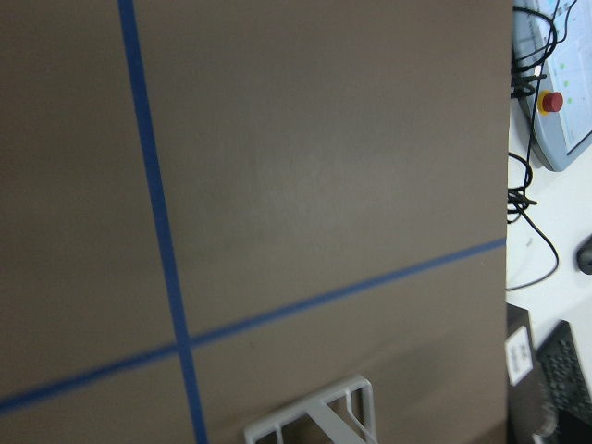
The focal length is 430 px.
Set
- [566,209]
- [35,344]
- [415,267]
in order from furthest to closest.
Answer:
[566,209], [415,267], [35,344]

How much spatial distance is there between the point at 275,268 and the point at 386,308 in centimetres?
14.0

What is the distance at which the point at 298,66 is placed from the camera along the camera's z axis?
1.146ft

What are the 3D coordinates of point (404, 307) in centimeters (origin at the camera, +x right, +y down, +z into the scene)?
(11.4, 9.2, 45.4)

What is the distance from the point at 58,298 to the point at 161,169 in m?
0.111

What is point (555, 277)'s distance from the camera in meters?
0.778

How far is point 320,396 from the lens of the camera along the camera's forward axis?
41.1 centimetres

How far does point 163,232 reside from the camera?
31.7cm

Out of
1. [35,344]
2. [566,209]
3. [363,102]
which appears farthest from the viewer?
[566,209]

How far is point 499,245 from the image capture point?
1.697 ft

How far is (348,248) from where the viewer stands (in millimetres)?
405

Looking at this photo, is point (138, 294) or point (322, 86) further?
point (322, 86)

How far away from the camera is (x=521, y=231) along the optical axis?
2.314 feet

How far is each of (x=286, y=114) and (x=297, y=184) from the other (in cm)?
5.9

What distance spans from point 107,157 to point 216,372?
0.192 metres

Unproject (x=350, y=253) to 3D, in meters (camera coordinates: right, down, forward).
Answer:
(0.050, 0.032, 0.406)

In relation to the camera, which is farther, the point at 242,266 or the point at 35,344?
the point at 242,266

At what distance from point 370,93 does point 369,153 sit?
2.09 inches

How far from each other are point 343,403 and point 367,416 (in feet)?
0.128

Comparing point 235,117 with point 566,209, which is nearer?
point 235,117

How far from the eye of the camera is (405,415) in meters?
0.480

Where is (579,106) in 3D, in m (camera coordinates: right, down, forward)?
(0.451, -0.182, 0.681)

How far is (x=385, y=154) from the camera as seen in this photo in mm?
408
